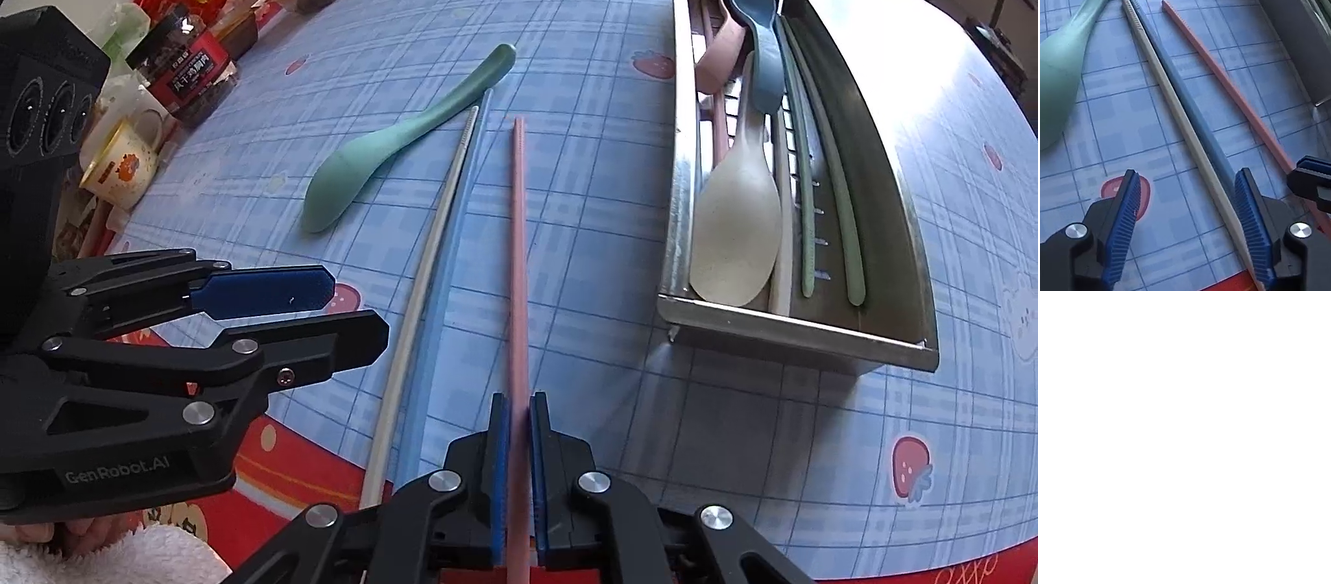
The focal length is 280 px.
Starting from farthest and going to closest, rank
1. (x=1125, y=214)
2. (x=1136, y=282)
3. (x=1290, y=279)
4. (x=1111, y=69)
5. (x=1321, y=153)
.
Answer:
(x=1321, y=153) → (x=1111, y=69) → (x=1136, y=282) → (x=1125, y=214) → (x=1290, y=279)

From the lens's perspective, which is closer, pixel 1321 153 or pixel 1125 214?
pixel 1125 214

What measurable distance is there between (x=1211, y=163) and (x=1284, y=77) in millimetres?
83

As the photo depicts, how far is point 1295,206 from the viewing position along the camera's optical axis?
162 millimetres

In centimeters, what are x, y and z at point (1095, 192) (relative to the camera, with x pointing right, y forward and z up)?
(-4.4, 13.4, -2.4)

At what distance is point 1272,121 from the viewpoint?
17.2 cm

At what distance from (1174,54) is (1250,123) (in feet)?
0.204

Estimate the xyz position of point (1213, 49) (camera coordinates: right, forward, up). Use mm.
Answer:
(18, 173, 61)

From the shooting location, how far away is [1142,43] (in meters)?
0.156

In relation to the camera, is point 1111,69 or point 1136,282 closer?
point 1136,282

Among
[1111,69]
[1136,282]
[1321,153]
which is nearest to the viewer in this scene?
[1136,282]

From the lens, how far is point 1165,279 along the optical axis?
13.3cm

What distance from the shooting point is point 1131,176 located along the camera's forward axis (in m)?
0.115

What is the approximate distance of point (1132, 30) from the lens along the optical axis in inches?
6.34

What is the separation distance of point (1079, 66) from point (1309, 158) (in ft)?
0.451

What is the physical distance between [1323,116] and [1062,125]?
0.168 metres

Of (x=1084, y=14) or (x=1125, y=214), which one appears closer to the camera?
(x=1125, y=214)

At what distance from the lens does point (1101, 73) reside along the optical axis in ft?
0.490

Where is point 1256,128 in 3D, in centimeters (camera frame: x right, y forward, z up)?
(4.2, 16.6, 1.0)

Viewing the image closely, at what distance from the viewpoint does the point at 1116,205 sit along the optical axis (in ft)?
0.315

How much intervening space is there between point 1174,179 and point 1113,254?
71 millimetres

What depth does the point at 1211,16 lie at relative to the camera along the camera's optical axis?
0.180 meters
